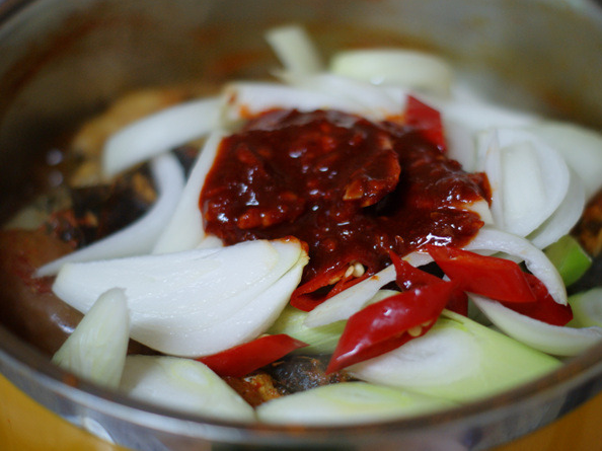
Operator: Does the green vegetable piece located at (457, 362) measure less than 2 inches from side to side?
Robot: yes
Operator: What's the distance to the red chili pepper slice located at (390, 323) from the camera position? Measure in inches. Round it. Just the number.
Robot: 10
Operator: What length does the red sauce located at (337, 190) have? Measure in inches. Round it. Just the number.
Robot: 3
Operator: ok so the white onion slice located at (193, 293) or the red chili pepper slice located at (390, 323), which is the big one
Robot: white onion slice
Operator: From where this photo was taken, how far away is the white onion slice located at (193, 293)? Measure in inches. Round it. Just the number.
Robot: 10
Operator: Along whichever side is longest, how long is the green vegetable piece located at (457, 362)? Measure in inches. Round it. Just the number.
Robot: 2
